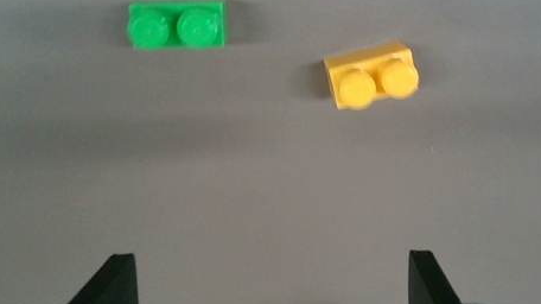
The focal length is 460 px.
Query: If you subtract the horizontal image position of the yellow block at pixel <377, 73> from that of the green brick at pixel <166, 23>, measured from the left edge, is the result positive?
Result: no
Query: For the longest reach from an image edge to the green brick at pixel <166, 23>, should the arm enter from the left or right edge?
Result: right
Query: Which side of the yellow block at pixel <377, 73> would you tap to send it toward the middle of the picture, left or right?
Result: right
